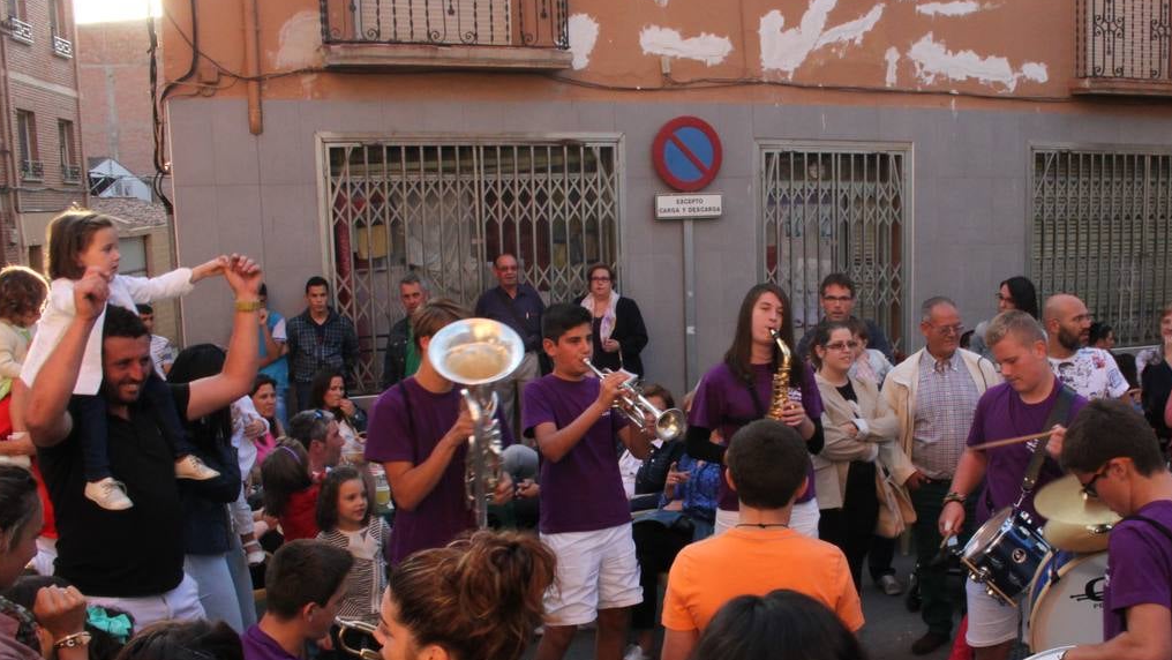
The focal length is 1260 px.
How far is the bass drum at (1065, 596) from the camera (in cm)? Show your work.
Edges: (1065, 553), (1065, 647)
True size ≈ 32.4 cm
Apparent size = 647 − 553 = 94 px
Distance from the camera = focal length × true size ÷ apparent size = 1260 × 32.4 ÷ 94 = 434.3 cm
